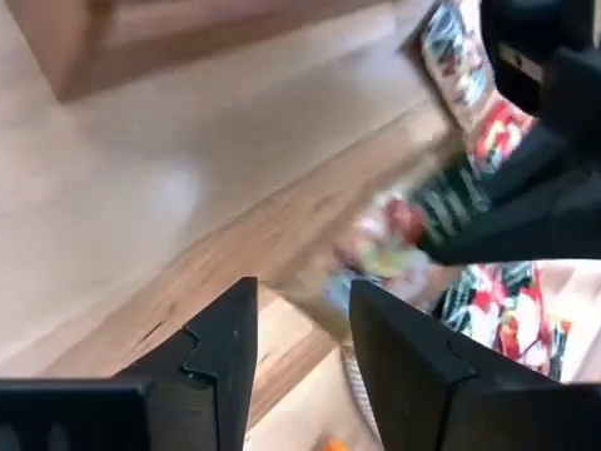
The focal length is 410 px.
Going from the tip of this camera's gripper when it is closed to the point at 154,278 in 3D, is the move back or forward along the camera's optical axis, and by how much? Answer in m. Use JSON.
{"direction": "forward", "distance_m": 0.044}

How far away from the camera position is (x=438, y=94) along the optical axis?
264 mm

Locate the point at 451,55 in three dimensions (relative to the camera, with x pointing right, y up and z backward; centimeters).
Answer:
(9.5, 10.8, -26.4)

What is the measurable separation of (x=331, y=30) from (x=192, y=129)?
9.6 cm

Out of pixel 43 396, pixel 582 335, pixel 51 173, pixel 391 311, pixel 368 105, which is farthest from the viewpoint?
pixel 582 335

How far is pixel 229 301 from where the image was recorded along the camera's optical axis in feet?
0.29

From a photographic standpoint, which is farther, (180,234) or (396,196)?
(396,196)

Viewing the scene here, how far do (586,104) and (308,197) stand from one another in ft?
0.37

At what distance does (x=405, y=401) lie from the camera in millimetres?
75

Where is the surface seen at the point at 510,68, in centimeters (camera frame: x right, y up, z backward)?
(10.1, 7.6, -20.1)

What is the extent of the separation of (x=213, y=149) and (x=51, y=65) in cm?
6.4

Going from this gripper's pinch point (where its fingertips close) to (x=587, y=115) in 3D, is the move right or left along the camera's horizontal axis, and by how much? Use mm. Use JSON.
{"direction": "right", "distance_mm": 91}

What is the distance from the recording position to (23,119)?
0.414ft

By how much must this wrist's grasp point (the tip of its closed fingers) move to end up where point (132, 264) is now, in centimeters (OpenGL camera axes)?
(-6.6, 0.5, -3.8)

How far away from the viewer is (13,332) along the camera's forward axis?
12.5 cm

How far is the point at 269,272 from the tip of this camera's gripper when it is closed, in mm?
79

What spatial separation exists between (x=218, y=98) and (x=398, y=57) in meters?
0.12

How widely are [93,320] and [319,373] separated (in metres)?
0.12

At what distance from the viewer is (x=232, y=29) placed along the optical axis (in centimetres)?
17.1

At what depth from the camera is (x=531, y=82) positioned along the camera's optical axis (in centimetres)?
19.5

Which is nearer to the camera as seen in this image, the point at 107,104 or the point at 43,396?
the point at 43,396

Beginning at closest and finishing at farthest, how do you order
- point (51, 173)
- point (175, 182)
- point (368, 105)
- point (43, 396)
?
point (43, 396) < point (51, 173) < point (175, 182) < point (368, 105)

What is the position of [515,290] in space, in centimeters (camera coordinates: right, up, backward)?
(15.5, -4.7, -30.2)

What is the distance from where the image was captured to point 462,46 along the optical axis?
271 mm

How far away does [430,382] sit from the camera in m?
0.07

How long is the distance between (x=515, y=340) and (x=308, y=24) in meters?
0.26
